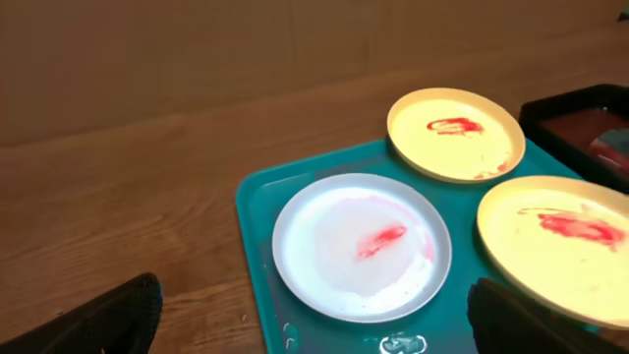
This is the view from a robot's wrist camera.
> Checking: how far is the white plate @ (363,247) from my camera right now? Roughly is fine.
35 cm
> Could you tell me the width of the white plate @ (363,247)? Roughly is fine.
18 cm
